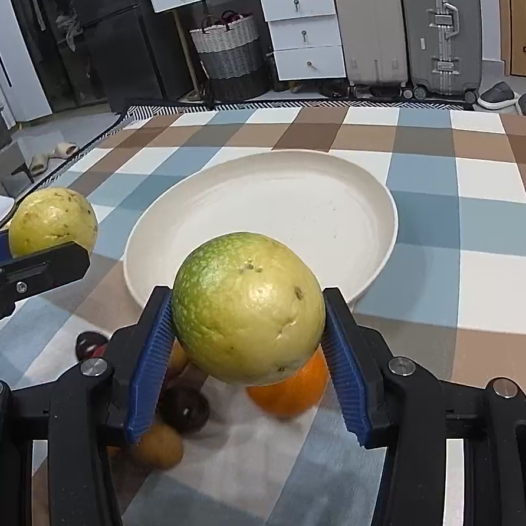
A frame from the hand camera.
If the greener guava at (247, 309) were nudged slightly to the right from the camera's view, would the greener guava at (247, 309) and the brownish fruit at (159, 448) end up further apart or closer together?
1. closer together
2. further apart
2. further apart

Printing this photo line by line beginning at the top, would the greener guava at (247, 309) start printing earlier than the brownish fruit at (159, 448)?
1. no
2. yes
2. yes

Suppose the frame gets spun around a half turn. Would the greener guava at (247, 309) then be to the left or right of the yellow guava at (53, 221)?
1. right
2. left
2. left

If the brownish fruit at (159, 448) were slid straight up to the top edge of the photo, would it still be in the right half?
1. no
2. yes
1. no

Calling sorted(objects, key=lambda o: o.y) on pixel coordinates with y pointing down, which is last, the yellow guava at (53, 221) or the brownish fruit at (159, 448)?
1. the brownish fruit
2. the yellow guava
1. the brownish fruit

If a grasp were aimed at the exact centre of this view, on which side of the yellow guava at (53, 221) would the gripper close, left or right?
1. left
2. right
2. right

